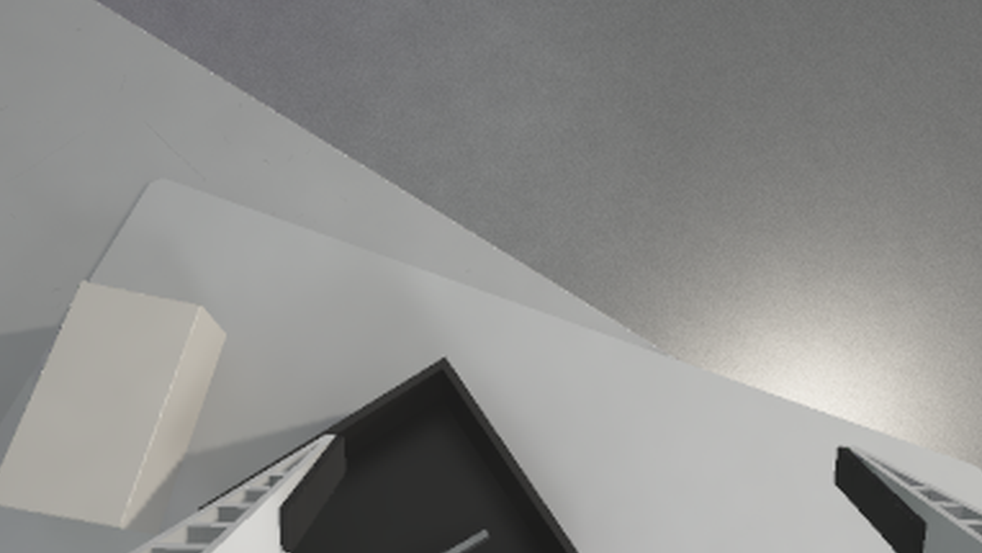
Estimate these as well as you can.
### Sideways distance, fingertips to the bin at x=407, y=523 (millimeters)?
left: 95 millimetres

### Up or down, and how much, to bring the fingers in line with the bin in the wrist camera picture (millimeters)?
down: 151 millimetres

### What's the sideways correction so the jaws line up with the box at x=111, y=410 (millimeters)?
left: 247 millimetres

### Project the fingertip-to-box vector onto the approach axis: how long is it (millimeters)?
roughly 219 millimetres

